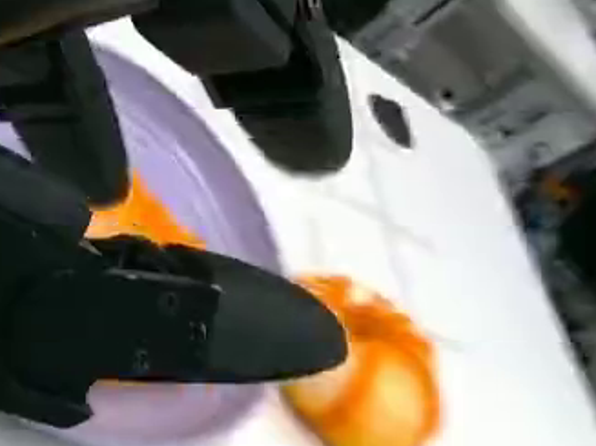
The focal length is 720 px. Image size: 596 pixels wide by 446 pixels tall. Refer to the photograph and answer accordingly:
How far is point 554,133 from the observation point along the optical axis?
98.48 inches

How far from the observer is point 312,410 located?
347 mm

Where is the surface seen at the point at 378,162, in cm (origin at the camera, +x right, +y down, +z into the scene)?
(6.3, -5.0, 59.1)

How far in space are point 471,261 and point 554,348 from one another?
11.4 centimetres

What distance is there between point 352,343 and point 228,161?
11.2cm

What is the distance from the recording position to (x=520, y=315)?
643 millimetres

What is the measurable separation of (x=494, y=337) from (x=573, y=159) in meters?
2.164

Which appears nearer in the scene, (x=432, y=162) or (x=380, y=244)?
(x=380, y=244)

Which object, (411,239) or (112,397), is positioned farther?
(411,239)

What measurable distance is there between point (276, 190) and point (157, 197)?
0.115m

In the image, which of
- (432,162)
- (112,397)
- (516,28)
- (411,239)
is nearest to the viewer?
(112,397)

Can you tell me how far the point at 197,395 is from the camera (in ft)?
0.936

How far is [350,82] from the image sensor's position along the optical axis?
0.634 meters

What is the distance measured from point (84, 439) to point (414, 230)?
38.4 centimetres

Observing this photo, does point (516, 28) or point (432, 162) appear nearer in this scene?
point (432, 162)

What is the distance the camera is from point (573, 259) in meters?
2.704

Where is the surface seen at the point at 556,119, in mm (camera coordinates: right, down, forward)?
(863, -355, 2503)

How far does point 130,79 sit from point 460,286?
0.333m

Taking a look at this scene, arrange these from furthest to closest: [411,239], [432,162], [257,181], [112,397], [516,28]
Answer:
[516,28], [432,162], [411,239], [257,181], [112,397]

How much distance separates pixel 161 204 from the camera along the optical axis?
340 mm

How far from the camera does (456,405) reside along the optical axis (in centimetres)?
47.9

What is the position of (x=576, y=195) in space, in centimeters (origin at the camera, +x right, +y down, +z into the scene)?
(98.7, -10.3, 268.7)

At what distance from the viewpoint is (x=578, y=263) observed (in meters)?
2.690
